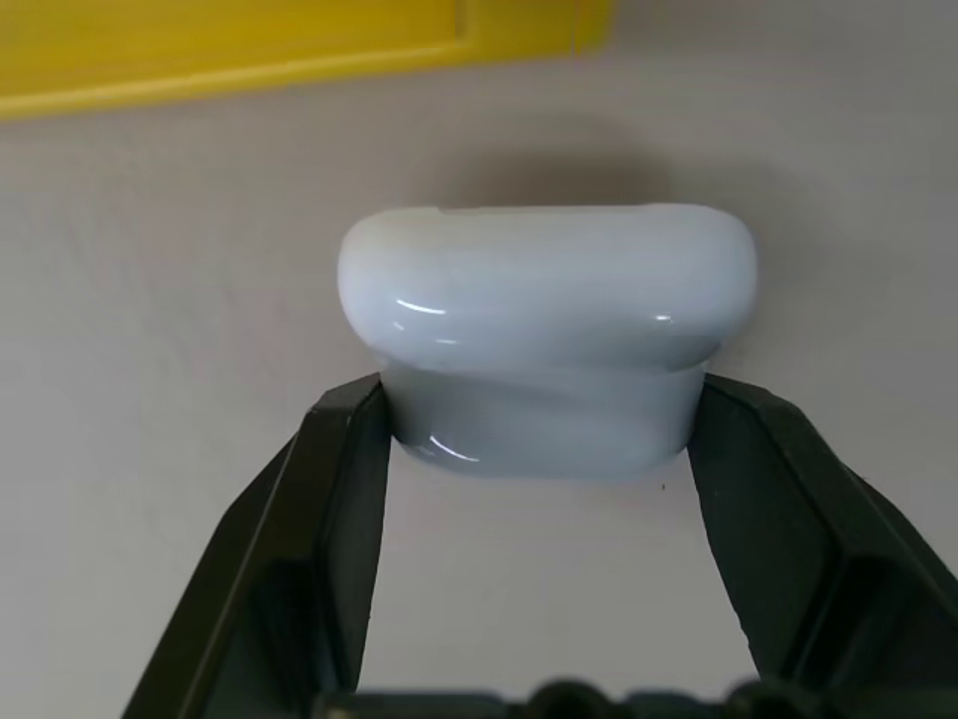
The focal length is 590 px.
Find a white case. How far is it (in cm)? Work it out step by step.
Pixel: (545, 337)
Edges: (365, 344), (726, 339)
Size in pixels = √((726 − 365)² + (344 − 339)²) = 361 px
True size ≈ 4.7 cm
Distance from the camera = focal length × true size / size in pixels = 590 × 4.7 / 361 = 7.7 cm
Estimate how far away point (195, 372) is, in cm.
11.3
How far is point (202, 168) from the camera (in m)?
0.096
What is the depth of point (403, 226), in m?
0.080
